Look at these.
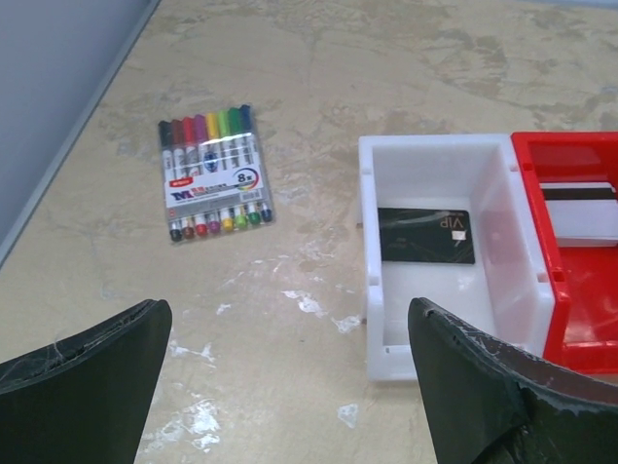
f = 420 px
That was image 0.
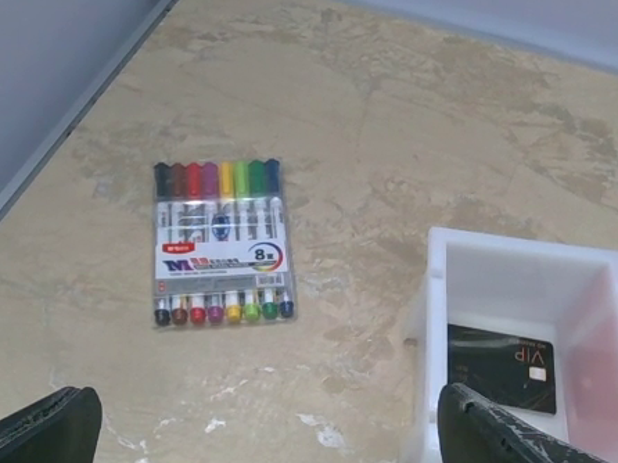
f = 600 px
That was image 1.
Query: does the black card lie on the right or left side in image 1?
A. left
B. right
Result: B
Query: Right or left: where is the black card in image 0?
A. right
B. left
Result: A
